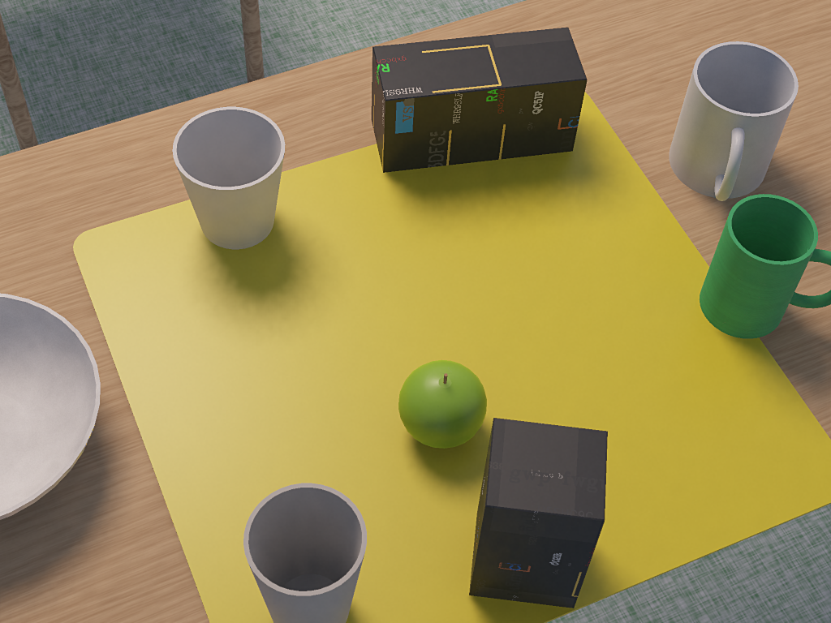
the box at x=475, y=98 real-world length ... 17.9 cm
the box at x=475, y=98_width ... 10.6 cm
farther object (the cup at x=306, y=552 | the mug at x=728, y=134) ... the mug
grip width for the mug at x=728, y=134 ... 8.3 cm
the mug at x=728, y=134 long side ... 13.0 cm
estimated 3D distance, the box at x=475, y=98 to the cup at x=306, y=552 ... 40.1 cm
